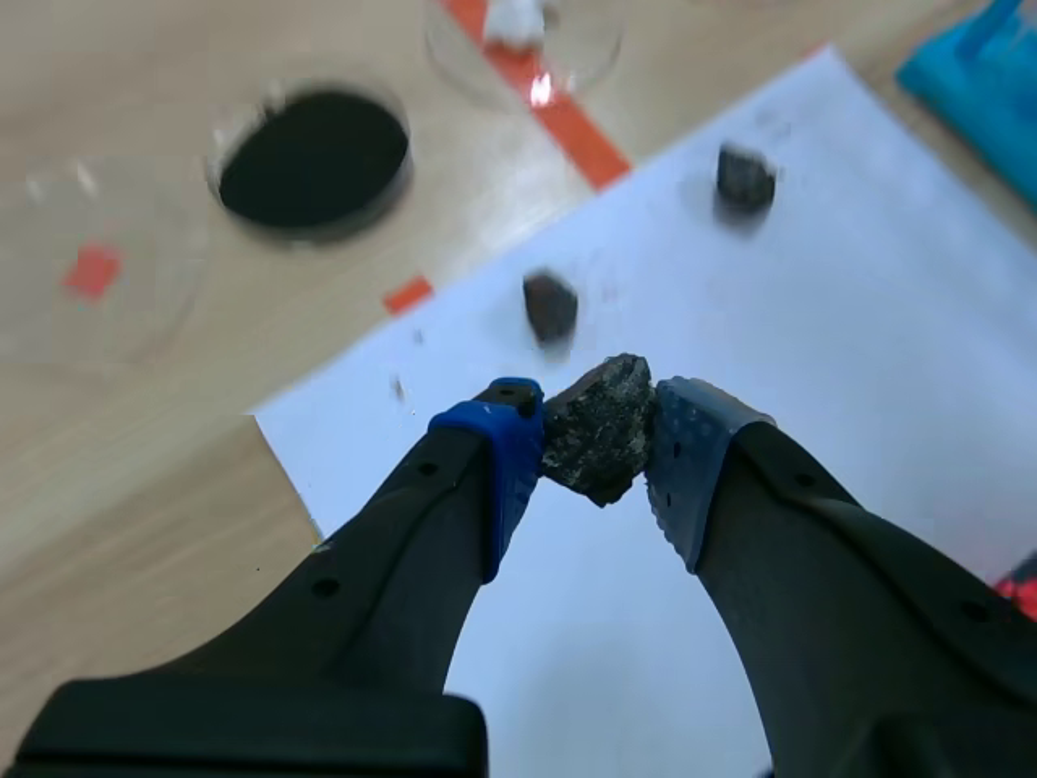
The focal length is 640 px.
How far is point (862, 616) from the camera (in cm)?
8.0
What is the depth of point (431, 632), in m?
0.096
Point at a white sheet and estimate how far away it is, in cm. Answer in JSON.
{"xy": [857, 292], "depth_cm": 25.1}
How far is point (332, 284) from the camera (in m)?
0.252
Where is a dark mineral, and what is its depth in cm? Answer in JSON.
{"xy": [600, 420], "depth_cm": 13.7}
